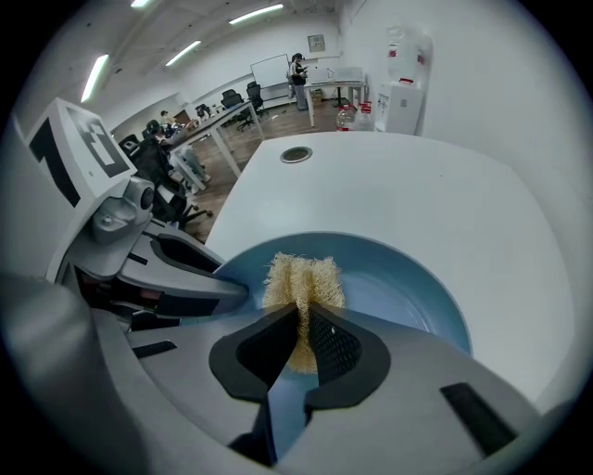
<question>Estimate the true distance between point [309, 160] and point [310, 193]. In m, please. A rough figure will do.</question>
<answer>~0.09 meters.</answer>
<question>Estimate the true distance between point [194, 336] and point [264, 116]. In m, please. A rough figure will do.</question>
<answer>~4.94 meters.</answer>
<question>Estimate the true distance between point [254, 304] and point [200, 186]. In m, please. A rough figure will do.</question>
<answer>~2.24 meters.</answer>
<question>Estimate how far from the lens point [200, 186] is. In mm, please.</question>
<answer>~1676 millimeters.</answer>
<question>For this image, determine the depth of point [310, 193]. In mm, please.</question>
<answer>~194 millimeters.</answer>
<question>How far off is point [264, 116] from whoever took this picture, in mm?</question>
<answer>~3286 millimeters.</answer>
